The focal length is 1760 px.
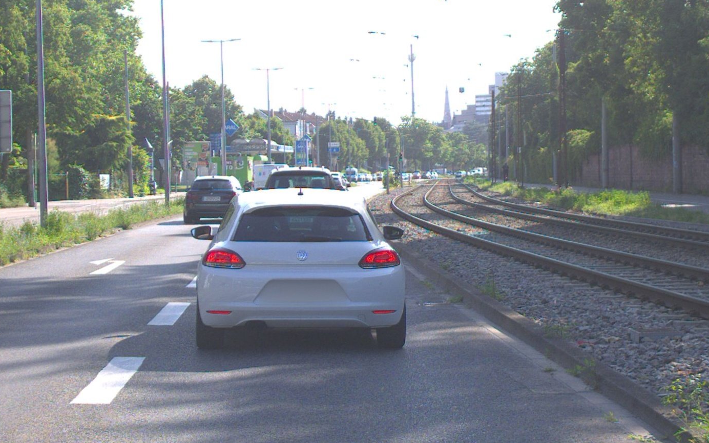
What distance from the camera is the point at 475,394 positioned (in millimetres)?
12241

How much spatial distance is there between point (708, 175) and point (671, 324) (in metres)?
56.0

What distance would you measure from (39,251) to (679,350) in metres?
20.6

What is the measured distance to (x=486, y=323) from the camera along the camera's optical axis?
1826 centimetres

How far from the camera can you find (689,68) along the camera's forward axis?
70.6m

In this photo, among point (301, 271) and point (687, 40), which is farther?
point (687, 40)

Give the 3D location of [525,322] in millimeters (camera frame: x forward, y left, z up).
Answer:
(16759, -1635, -961)

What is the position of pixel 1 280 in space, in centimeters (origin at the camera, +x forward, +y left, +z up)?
(2580, 518, -86)

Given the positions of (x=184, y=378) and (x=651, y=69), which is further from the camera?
(x=651, y=69)

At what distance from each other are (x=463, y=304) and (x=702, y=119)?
48.9 metres

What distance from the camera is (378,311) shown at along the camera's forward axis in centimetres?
1393

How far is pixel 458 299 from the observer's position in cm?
2175

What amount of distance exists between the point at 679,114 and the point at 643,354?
63.9m

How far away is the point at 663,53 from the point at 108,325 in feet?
190

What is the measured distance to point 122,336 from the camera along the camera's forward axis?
16.6 m

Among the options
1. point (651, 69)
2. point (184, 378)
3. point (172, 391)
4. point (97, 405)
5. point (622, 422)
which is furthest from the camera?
point (651, 69)

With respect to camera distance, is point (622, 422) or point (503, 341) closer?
point (622, 422)

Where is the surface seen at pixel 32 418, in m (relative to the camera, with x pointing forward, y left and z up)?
(10.93, 2.00, -1.21)

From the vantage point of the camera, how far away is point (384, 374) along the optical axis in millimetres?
13639

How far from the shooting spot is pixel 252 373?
547 inches

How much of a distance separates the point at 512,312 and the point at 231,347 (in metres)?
4.59

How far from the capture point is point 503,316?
17970 mm

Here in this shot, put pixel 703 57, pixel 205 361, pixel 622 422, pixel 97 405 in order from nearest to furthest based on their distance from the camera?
1. pixel 622 422
2. pixel 97 405
3. pixel 205 361
4. pixel 703 57
